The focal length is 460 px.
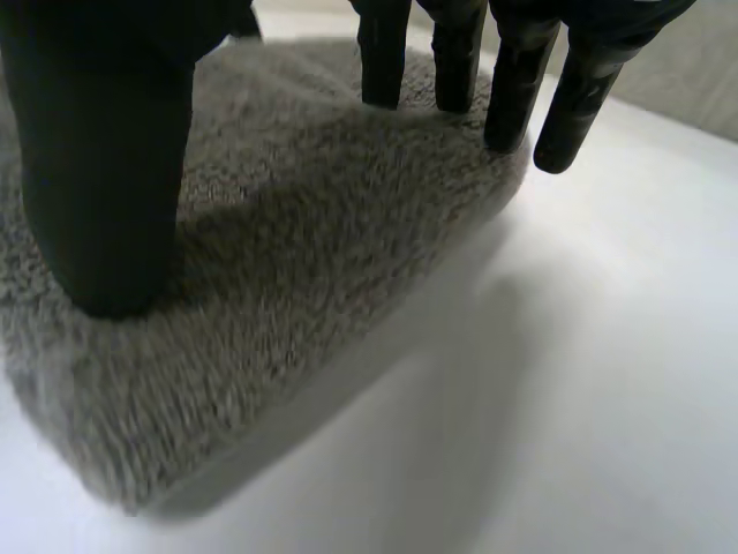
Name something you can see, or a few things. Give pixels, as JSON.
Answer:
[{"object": "towel", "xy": [323, 266]}]

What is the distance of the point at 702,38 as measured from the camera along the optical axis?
0.506m
